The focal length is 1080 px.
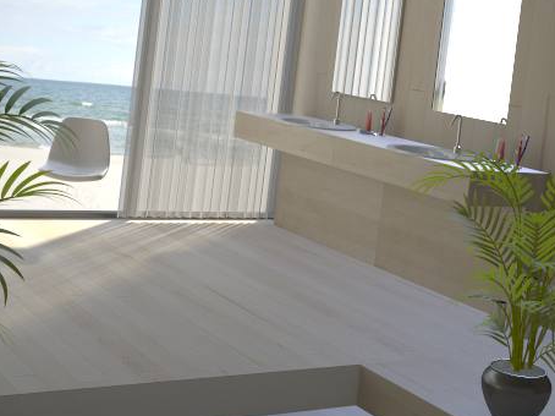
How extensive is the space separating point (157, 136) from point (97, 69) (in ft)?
33.7

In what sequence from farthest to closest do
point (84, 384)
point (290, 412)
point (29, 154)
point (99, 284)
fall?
1. point (29, 154)
2. point (99, 284)
3. point (290, 412)
4. point (84, 384)

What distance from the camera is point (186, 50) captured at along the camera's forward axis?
706cm

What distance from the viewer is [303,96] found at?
24.7ft

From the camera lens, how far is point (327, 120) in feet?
23.9

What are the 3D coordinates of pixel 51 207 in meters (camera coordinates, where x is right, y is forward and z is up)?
(-3.51, 17.29, 0.03)

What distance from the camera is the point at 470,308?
579 cm

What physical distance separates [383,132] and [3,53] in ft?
37.0

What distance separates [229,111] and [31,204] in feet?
34.4

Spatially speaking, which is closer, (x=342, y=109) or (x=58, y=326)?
(x=58, y=326)

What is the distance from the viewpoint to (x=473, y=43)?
602 cm

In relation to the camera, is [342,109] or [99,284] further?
[342,109]

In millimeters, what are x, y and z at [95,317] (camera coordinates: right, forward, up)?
(-789, 4892, -468)

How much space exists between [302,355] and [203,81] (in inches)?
117

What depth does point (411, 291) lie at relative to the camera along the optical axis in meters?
6.04

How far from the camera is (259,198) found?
7.58 meters

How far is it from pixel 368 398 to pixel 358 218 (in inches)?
89.9

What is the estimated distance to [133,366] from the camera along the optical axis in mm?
4292

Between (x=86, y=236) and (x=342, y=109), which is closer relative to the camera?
(x=86, y=236)

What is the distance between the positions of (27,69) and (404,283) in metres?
11.8

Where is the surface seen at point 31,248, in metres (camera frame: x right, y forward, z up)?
(-1.34, 6.07, -0.21)

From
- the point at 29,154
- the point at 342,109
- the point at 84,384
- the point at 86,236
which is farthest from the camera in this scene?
the point at 29,154

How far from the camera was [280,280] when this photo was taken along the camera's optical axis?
5960 millimetres
